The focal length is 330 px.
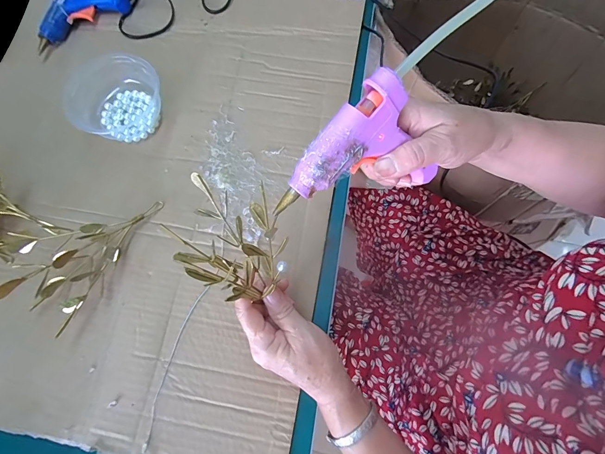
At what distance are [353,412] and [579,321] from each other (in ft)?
0.630

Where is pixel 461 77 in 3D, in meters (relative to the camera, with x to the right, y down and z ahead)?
(0.455, -0.430, 0.941)

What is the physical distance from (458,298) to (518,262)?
11.2 centimetres

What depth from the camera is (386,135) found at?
23.6 centimetres

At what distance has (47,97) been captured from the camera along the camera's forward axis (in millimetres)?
459

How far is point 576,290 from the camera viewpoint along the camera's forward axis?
0.827ft

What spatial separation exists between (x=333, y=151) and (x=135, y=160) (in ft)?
0.996

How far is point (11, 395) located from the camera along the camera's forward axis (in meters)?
0.327

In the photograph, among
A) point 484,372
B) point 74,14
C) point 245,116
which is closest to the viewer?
point 484,372

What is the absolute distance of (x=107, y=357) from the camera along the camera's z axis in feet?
1.113

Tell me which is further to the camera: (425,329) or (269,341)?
(425,329)

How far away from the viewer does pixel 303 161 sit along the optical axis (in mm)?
228

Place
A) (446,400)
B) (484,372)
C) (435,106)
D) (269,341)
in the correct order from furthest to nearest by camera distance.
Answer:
(446,400) > (484,372) > (269,341) > (435,106)

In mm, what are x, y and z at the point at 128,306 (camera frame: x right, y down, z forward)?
(-187, 86, 353)

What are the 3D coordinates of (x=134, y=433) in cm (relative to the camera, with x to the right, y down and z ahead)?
(-16.1, 19.8, 31.4)

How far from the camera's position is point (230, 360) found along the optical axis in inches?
13.20

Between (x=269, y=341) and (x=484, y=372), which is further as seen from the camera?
(x=484, y=372)

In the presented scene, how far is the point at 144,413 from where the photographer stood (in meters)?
0.320

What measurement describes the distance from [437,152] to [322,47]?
1.018 feet

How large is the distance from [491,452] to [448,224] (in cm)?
33.5

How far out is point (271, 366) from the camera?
28.1 cm

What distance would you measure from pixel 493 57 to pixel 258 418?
1.035m

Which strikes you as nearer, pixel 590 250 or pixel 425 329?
pixel 590 250
